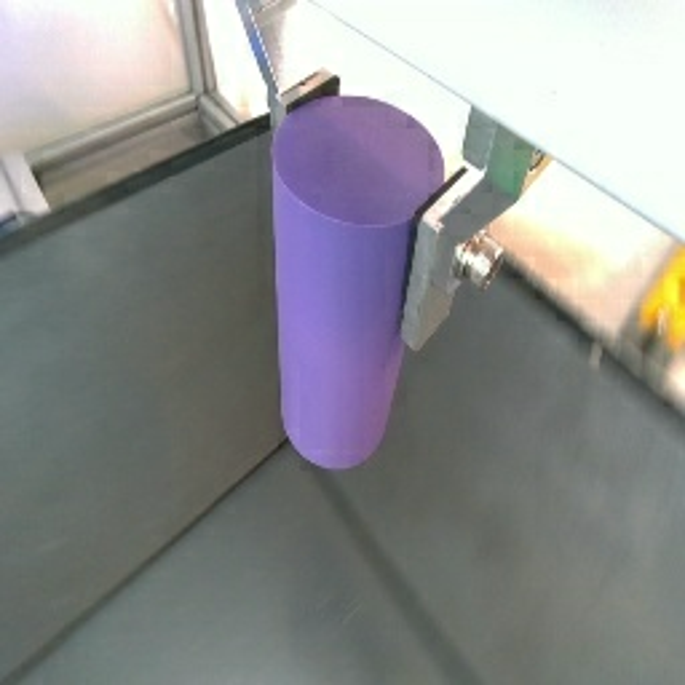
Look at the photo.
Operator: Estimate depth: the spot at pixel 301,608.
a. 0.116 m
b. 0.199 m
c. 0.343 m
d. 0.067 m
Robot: c
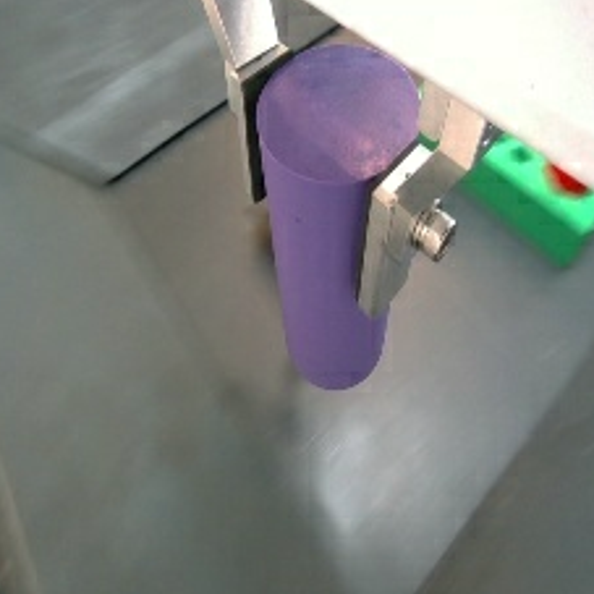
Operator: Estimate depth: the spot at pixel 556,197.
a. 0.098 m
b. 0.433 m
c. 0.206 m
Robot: b
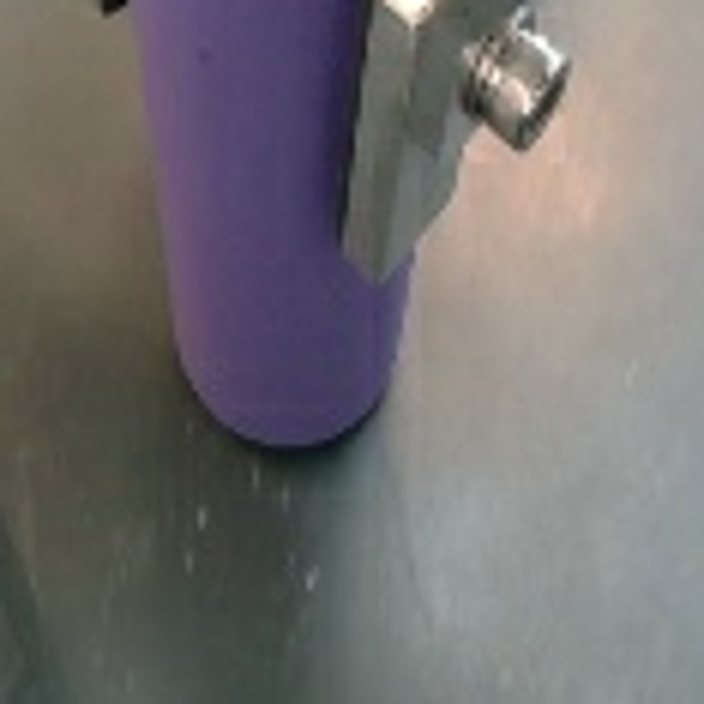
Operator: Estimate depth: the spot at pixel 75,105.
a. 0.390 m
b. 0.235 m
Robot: b
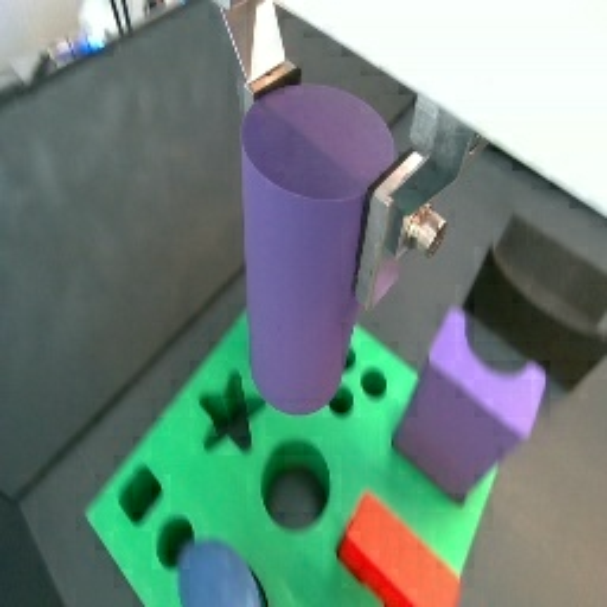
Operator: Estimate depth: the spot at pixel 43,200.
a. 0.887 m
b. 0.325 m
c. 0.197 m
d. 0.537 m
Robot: b
